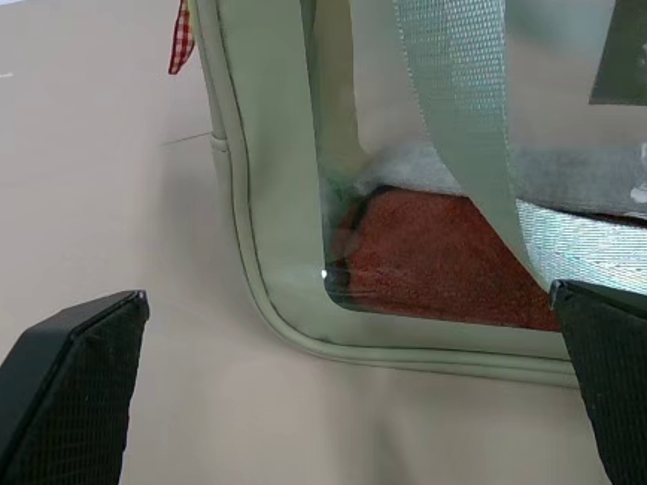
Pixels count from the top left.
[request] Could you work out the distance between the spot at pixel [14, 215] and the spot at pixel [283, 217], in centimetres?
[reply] 17.4
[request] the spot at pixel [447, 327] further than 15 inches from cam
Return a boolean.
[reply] False
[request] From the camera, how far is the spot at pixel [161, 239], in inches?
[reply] 10.0
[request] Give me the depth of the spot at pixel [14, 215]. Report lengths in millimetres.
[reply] 280
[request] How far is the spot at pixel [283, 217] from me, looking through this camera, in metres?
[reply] 0.175
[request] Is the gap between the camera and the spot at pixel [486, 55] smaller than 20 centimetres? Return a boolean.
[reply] True
